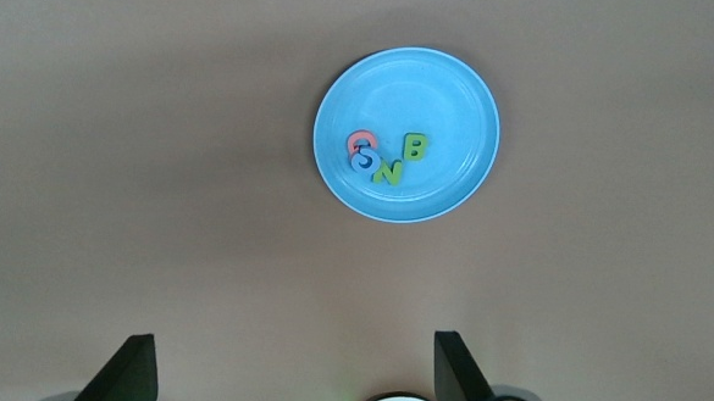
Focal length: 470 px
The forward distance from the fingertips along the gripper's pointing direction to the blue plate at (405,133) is 14.4 inches.
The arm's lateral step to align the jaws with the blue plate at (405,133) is 4.0 inches right.
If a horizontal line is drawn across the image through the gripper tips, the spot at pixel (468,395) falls below it.
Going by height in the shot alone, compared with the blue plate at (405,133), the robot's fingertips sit lower.
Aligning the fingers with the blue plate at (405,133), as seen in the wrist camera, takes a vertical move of 2.2 inches up.
